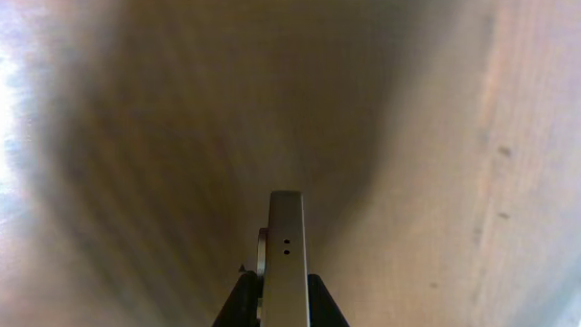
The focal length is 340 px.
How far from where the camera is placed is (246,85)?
10.5cm

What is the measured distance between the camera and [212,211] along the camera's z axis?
0.380 feet

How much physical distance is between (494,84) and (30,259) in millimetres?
207

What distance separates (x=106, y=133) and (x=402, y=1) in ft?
0.356

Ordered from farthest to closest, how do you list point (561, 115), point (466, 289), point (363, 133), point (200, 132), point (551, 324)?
point (551, 324)
point (466, 289)
point (561, 115)
point (363, 133)
point (200, 132)

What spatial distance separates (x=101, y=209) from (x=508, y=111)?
207 mm

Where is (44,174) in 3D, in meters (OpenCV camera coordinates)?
(-0.063, 0.003, 0.086)

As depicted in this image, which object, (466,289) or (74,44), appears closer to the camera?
(74,44)

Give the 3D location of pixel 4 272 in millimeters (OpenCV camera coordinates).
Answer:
(-76, 29, 89)

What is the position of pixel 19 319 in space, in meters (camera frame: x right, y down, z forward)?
(-0.078, 0.045, 0.096)

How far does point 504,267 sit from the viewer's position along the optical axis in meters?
0.293

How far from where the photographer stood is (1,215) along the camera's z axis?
0.276 ft

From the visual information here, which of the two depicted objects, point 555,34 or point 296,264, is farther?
point 555,34

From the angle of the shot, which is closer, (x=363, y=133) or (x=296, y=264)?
(x=296, y=264)

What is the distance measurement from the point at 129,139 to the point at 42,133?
2.0 centimetres

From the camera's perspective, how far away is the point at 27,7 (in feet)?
0.239

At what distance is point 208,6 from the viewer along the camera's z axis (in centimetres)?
9.1

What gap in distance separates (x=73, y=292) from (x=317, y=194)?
89 millimetres

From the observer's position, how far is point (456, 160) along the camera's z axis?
0.602 feet

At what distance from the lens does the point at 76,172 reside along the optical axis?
0.293ft

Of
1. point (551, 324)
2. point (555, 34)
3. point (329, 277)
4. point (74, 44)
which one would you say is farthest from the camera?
point (551, 324)

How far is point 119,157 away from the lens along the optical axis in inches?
3.68

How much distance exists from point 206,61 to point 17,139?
5.0cm
